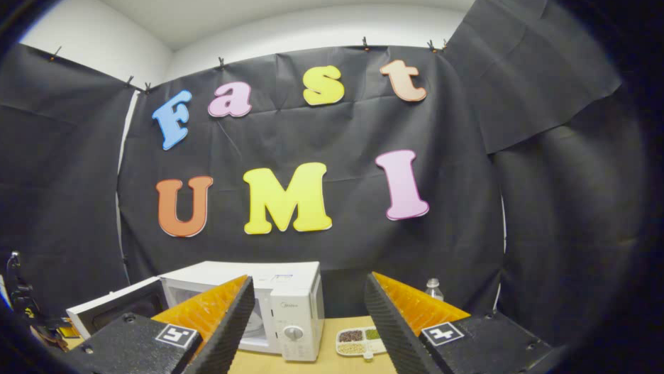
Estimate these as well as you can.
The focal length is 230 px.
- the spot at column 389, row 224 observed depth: 822 mm.
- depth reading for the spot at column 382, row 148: 894 mm.
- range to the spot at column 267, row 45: 1398 mm.
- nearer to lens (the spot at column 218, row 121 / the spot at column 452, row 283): The spot at column 452, row 283.
